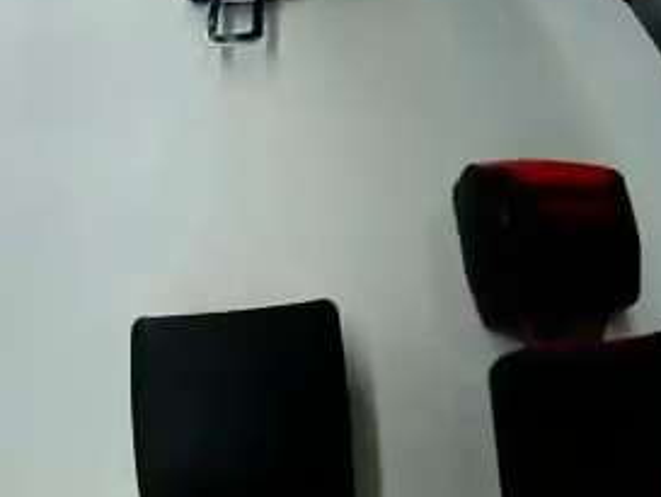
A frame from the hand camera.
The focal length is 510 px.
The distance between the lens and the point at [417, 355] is 14.4 centimeters.
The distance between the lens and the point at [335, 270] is 15.3 centimeters.
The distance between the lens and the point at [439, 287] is 15.2 centimeters.
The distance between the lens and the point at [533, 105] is 18.3 centimeters.
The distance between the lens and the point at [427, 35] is 19.6 centimeters.
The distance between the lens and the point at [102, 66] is 18.8 centimeters.
